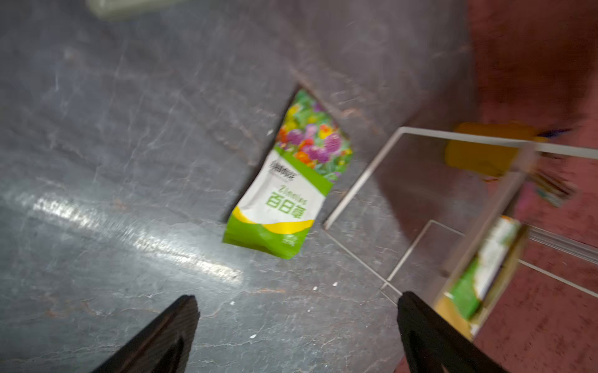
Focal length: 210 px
### How far is the seed bag at (x=275, y=213) beyond where the jaws currently end, along the gripper axis? [m] Roughly is fine. Just the number.
0.15

### So if I just push forward from here, do I pass within 0.044 m of the seed bag at (x=275, y=213)?
no

